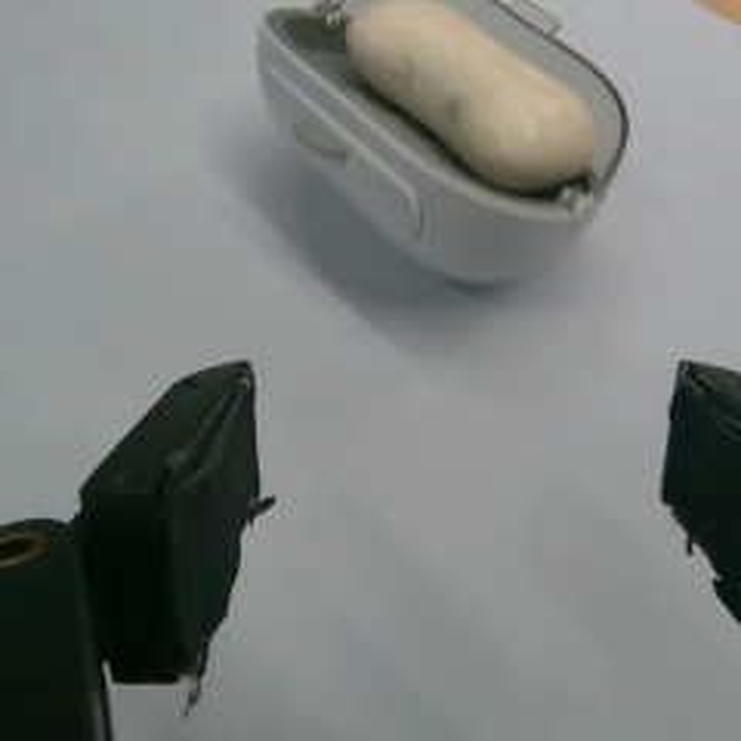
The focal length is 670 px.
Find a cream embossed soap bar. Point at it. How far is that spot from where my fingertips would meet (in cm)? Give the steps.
Where the fingertips would meet: pixel (459, 409), depth ≈ 11.2 cm
Cream embossed soap bar: pixel (504, 115), depth ≈ 19.2 cm
Ahead = object depth - fingertip depth = 19.2 - 11.2 = 8.0 cm
Right of the fingertips ≈ 1.9 cm
Down from the fingertips ≈ -7.9 cm
Straight-line distance = √(ahead² + right² + down²) = √(8.0² + 1.9² + (-7.9)²) = 11.4 cm
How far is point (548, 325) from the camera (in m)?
0.230
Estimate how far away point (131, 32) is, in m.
0.301
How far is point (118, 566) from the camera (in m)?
0.068
